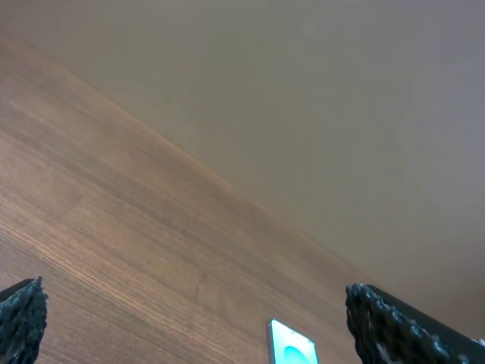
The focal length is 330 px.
### Side of the phone with respect to the end effector: left or right?
right

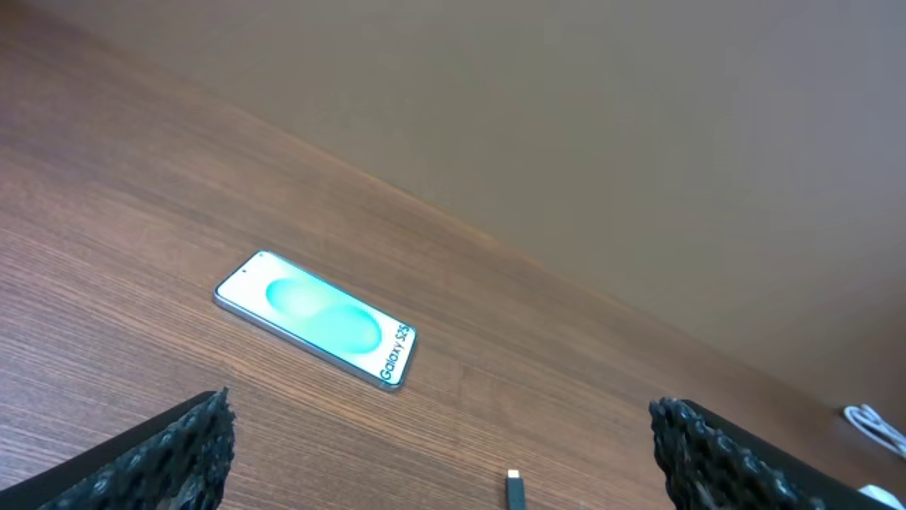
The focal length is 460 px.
### Side of the phone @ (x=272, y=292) with respect to the end effector: left or right?
left

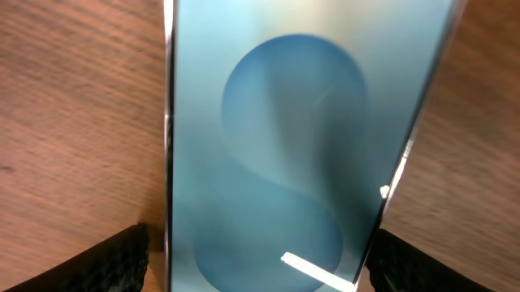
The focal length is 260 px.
### Side of the phone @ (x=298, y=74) with respect to the end effector: left or right?
right

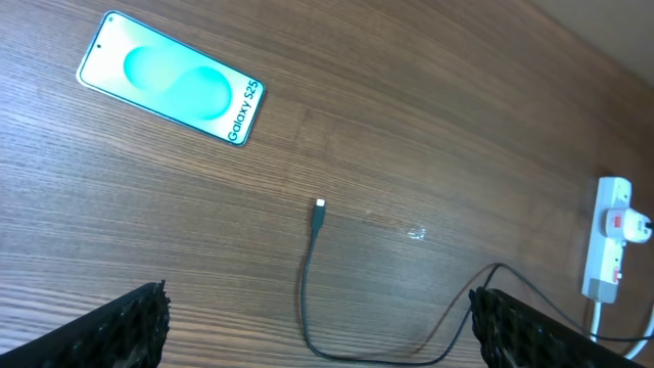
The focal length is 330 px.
### Side of the phone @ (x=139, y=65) with respect to the end effector: left or right?
left

